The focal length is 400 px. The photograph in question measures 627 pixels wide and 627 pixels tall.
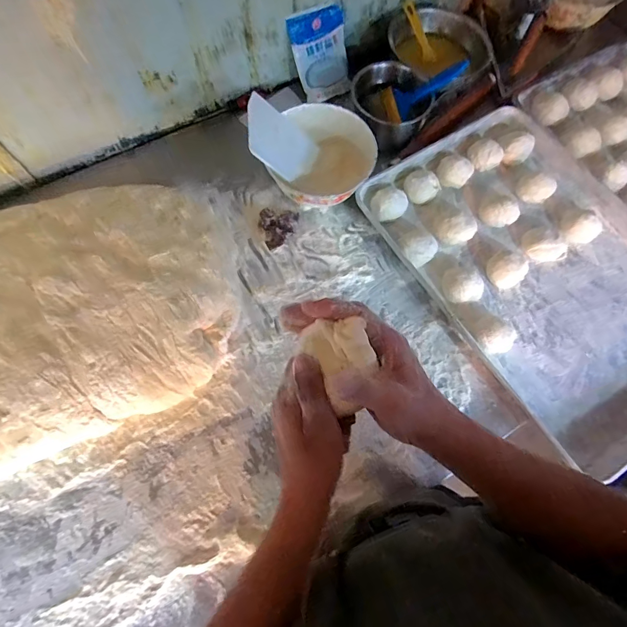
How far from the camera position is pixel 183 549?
21.72 inches

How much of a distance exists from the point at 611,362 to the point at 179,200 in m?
0.777

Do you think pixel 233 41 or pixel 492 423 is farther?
pixel 233 41

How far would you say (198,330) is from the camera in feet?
2.032

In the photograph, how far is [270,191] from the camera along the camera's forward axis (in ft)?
2.490

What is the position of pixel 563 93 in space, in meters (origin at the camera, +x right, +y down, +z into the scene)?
(0.534, -0.469, 0.834)

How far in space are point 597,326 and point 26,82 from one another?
3.251 ft

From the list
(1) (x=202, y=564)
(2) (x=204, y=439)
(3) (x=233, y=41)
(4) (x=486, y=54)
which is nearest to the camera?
(1) (x=202, y=564)

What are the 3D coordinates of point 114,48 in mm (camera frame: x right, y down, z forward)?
(-313, -419, 633)

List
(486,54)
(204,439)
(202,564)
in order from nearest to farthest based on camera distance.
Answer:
(202,564) < (204,439) < (486,54)

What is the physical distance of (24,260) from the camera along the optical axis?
2.123 feet

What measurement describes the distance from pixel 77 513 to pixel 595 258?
93.7cm

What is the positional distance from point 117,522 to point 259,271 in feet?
1.418

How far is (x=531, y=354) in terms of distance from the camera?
25.59 inches

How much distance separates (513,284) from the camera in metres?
0.681

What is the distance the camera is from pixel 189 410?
62.2cm

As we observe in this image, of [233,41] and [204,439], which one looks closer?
[204,439]

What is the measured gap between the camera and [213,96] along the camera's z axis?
0.791 metres

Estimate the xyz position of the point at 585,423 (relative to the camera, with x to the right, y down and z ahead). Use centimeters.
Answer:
(42.2, 17.0, 61.0)

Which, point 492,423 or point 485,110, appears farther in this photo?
point 485,110

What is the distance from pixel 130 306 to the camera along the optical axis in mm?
611

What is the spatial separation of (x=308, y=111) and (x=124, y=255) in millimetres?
411

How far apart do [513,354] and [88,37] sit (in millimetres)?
822
